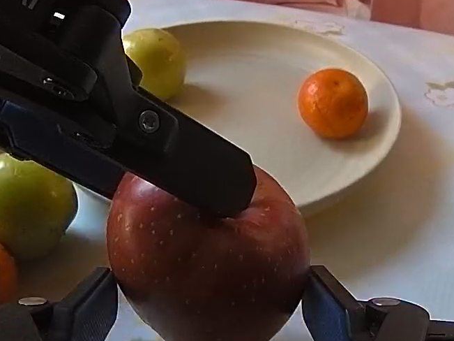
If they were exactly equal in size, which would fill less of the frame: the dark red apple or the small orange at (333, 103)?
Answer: the small orange
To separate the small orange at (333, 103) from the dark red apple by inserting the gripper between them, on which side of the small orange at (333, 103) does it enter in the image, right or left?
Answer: left
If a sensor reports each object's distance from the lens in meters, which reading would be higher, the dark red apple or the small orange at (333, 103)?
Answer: the small orange
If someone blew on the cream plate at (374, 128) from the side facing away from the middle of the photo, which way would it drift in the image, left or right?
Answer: left
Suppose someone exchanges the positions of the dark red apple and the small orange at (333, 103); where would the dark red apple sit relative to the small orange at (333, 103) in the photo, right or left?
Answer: right
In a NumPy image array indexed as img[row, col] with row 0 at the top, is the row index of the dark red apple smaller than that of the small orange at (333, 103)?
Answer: no
